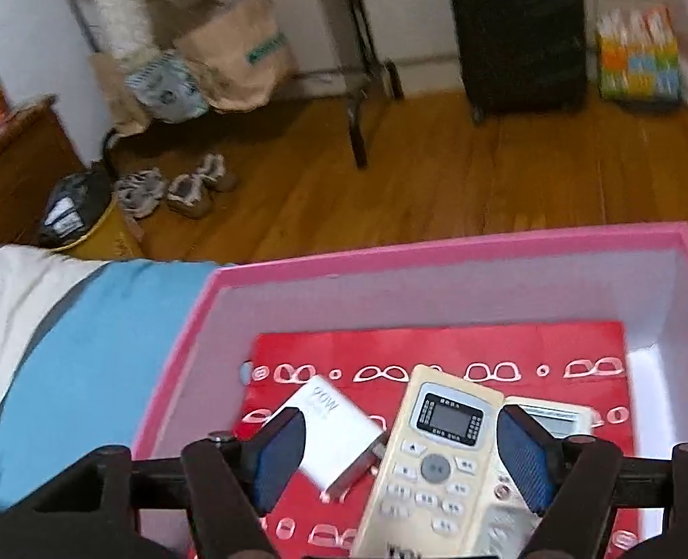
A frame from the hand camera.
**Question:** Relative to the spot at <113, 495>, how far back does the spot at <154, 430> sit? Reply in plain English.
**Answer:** Along the optical axis, the spot at <154, 430> is offset behind the spot at <113, 495> by 0.185 m.

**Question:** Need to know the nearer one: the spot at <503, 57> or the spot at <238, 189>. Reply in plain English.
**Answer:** Between the spot at <503, 57> and the spot at <238, 189>, the one more in the foreground is the spot at <503, 57>.

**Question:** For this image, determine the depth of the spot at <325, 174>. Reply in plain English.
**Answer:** Seen from the camera, the spot at <325, 174> lies at a depth of 1.403 m.

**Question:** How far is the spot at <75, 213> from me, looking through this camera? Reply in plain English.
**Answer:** As far as I can tell, the spot at <75, 213> is 1.057 m from the camera.

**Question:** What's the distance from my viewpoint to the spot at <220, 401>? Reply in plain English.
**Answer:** From the viewpoint of this photo, the spot at <220, 401> is 0.316 m away.

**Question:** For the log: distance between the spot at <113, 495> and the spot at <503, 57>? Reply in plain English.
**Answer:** The Euclidean distance from the spot at <113, 495> to the spot at <503, 57> measures 1.425 m.

